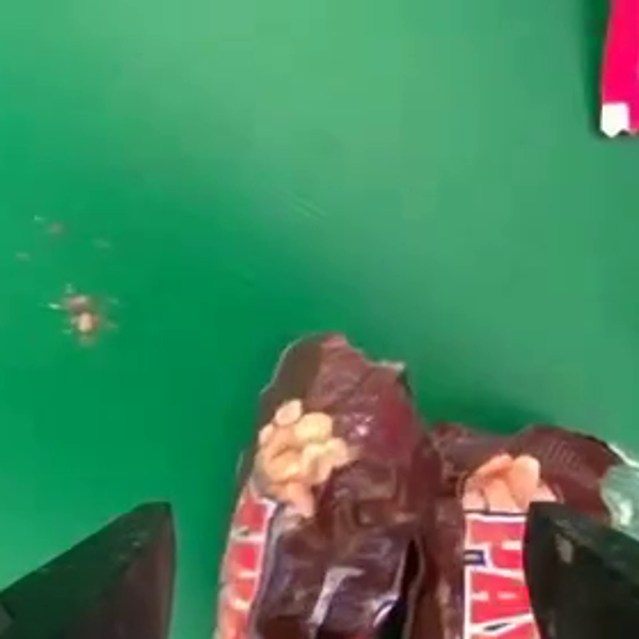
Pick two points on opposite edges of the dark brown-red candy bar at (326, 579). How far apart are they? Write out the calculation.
Physical size ≈ 3.1 cm
Edges: (223, 575), (401, 582)
Size in the image = sqrt((401 - 223)^2 + (582 - 575)^2) = 178 px
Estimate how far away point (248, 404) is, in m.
0.141
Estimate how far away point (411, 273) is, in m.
0.139
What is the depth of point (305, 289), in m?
0.137
